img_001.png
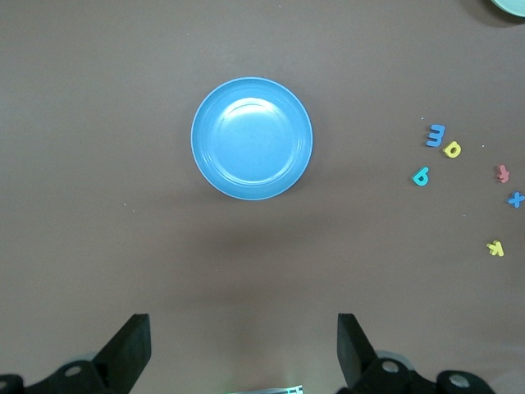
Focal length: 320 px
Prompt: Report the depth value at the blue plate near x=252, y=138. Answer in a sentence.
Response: That's 533 mm.

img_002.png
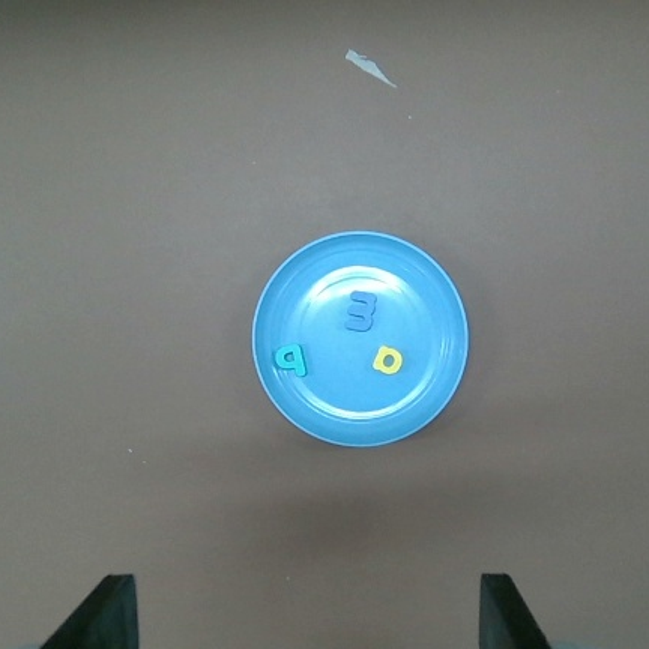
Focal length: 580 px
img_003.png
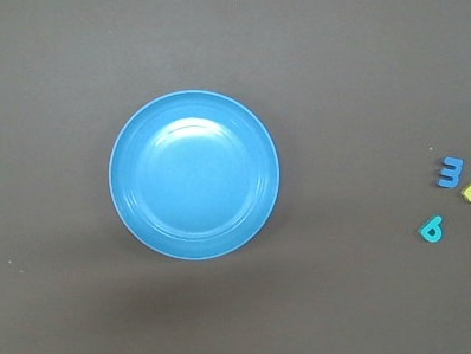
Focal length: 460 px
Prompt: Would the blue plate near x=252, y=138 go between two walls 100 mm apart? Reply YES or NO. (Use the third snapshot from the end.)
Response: NO

